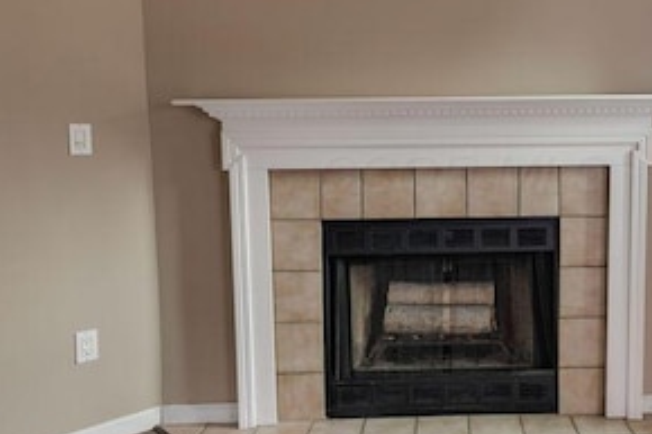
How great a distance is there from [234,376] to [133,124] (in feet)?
3.53

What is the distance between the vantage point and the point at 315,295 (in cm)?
264

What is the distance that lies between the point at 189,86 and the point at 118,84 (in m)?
0.25

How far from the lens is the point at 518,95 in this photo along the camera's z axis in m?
2.36

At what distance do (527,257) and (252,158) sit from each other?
46.5 inches

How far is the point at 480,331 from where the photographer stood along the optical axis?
106 inches

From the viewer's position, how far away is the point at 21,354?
2.55 meters

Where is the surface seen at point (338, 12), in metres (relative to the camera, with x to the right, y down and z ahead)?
(0.06, -0.81, 2.48)

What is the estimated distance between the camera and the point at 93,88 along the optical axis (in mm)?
2564

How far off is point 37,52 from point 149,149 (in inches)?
19.7

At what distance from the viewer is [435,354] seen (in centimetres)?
273

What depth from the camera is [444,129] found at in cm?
239

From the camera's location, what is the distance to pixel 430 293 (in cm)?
270

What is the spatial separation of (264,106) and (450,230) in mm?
867

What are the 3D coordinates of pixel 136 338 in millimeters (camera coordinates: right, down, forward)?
(-707, 466, 2758)

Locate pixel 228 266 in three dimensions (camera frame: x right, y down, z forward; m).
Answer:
(-0.36, 0.19, 2.70)

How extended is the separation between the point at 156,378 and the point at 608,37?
7.49 ft

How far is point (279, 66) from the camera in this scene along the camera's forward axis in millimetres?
2547
